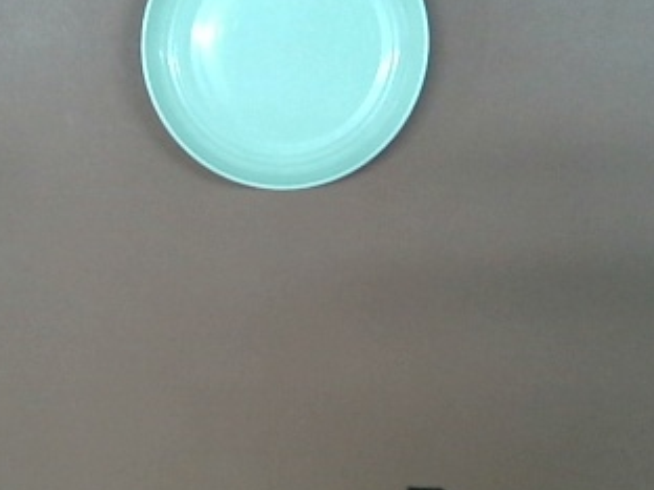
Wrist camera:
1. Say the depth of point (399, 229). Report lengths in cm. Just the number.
62
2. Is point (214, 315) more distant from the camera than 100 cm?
no
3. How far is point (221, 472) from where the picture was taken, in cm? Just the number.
65
